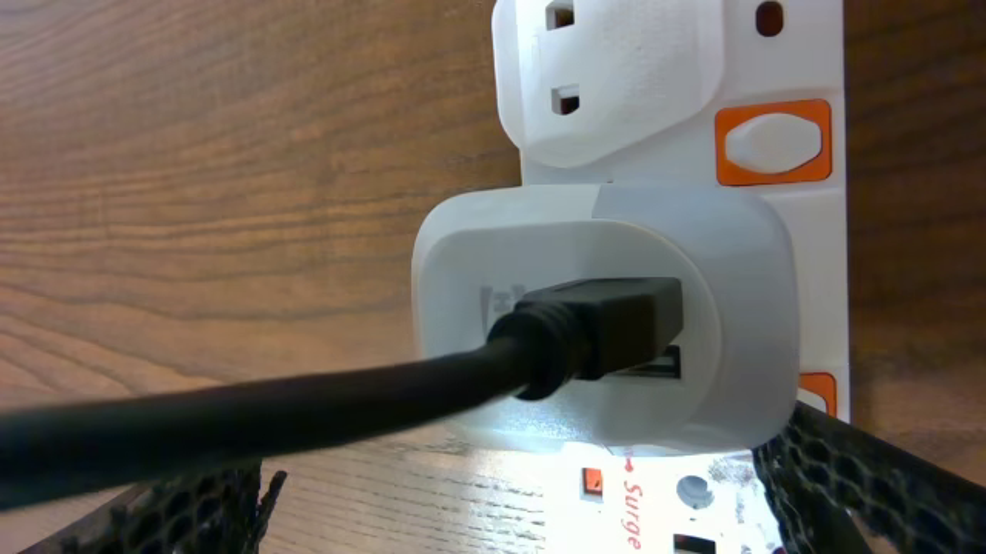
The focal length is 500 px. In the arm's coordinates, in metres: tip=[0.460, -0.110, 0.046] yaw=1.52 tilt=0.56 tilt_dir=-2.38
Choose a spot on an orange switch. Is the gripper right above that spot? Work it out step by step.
Orange switch: at (777, 142)
Spot straight below the gripper: (487, 458)
Offset right in the image ≈ 0.049 m
Offset up in the image ≈ 0.061 m
Image right, in the arm's axes = (cos(yaw), sin(yaw)) = (cos(1.52), sin(1.52)) = (0.051, 0.999)
Image up, in the arm's axes = (-sin(yaw), cos(yaw)) = (-0.999, 0.051)
Move = offset right * image right + offset up * image up = 0.049 * (0.051, 0.999) + 0.061 * (-0.999, 0.051) = (-0.058, 0.052) m
Goal = tip + move = (0.460, -0.110) + (-0.058, 0.052) = (0.402, -0.058) m
Distance to move = sqrt((-0.058)^2 + 0.052^2) = 0.078 m
Lined up (within 0.02 m)? 0.078 >= 0.02, so no
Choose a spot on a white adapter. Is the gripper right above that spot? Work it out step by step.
White adapter: at (712, 408)
Spot straight below the gripper: (487, 458)
Offset right in the image ≈ 0.038 m
Offset up in the image ≈ 0.016 m
Image right, in the arm's axes = (cos(yaw), sin(yaw)) = (cos(1.52), sin(1.52)) = (0.051, 0.999)
Image up, in the arm's axes = (-sin(yaw), cos(yaw)) = (-0.999, 0.051)
Move = offset right * image right + offset up * image up = 0.038 * (0.051, 0.999) + 0.016 * (-0.999, 0.051) = (-0.014, 0.039) m
Goal = tip + move = (0.460, -0.110) + (-0.014, 0.039) = (0.446, -0.071) m
Distance to move = sqrt((-0.014)^2 + 0.039^2) = 0.041 m
Lined up (within 0.02 m)? 0.041 >= 0.02, so no
